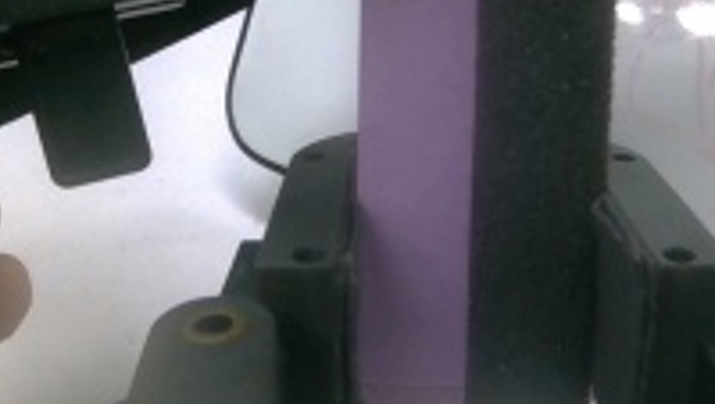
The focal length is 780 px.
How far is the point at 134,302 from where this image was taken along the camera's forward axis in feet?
0.906

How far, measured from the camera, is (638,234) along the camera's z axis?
0.075 m

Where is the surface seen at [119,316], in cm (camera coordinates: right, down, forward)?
(-8.0, 3.8, 27.2)

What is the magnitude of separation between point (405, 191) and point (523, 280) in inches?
0.63

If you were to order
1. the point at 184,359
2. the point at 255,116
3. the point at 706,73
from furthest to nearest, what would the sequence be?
the point at 255,116 → the point at 706,73 → the point at 184,359

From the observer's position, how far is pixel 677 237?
0.074 metres

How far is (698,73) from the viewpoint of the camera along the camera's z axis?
0.170 meters

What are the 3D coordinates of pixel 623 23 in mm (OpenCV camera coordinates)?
(65, -44, 185)

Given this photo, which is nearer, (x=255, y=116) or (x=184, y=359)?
(x=184, y=359)

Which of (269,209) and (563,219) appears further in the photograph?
(269,209)

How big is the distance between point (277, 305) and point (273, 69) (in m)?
0.220

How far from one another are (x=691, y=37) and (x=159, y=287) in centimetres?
19.4

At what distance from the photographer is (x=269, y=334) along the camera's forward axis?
67 millimetres

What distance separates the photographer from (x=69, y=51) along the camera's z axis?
0.137m

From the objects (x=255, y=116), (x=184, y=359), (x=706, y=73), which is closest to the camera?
(x=184, y=359)

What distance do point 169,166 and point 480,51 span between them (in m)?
0.299

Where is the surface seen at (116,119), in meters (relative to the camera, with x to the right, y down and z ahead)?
(-0.043, -0.015, 0.141)

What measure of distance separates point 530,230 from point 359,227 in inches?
0.70

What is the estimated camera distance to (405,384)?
8.6 centimetres

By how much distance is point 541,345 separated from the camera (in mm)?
84

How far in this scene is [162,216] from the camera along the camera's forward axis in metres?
0.321

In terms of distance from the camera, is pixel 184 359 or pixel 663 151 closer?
pixel 184 359

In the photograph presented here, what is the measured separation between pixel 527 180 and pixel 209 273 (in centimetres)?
21.4
